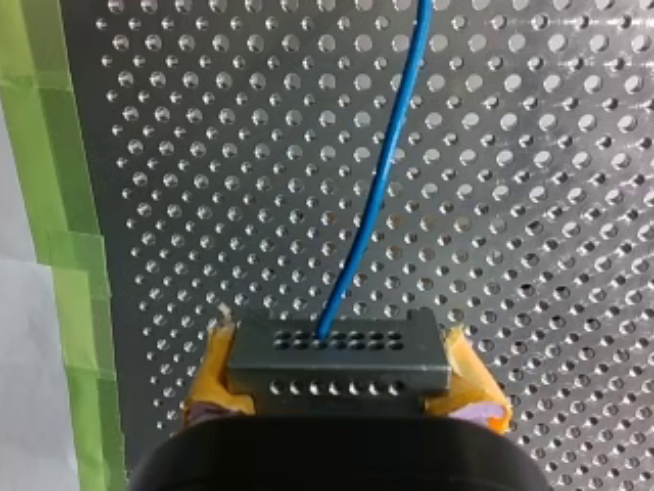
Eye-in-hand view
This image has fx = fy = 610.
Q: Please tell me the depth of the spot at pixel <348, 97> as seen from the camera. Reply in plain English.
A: Seen from the camera, the spot at pixel <348, 97> lies at a depth of 34.8 centimetres.
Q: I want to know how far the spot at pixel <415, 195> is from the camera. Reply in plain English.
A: Seen from the camera, the spot at pixel <415, 195> lies at a depth of 36.2 centimetres.
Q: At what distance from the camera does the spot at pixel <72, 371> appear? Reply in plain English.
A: The camera is separated from the spot at pixel <72, 371> by 45.9 centimetres.
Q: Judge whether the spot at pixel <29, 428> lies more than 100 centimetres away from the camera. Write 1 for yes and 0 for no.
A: 0
